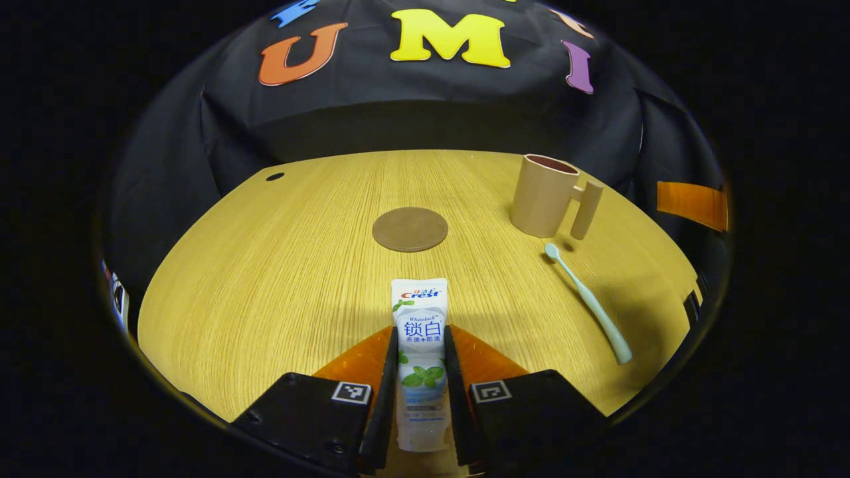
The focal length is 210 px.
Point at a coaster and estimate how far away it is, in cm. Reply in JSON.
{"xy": [410, 229], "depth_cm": 24.6}
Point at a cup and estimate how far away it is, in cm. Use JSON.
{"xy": [543, 196], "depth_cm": 20.2}
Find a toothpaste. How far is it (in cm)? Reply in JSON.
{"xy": [420, 332], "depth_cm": 12.9}
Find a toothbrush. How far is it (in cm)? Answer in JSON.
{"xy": [588, 302], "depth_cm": 15.4}
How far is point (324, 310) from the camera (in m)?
0.16
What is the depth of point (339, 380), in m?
0.07
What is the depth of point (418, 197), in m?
0.31
